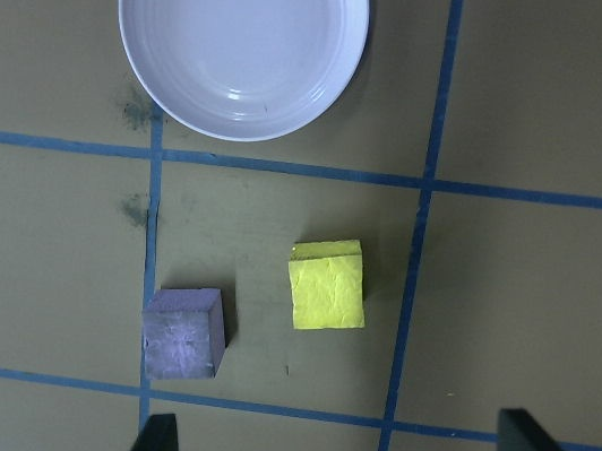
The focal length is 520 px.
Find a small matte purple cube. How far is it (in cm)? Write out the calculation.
Location: (182, 320)
Edge pixels: (181, 290), (185, 377)
Apparent size = √((185 - 181)² + (377 - 290)²) = 87 px
Physical size ≈ 7.3 cm
Distance = focal length × physical size / apparent size = 520 × 7.3 / 87 = 43.6 cm
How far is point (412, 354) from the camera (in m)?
0.475
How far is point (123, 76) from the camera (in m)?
0.426
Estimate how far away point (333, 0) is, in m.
0.401
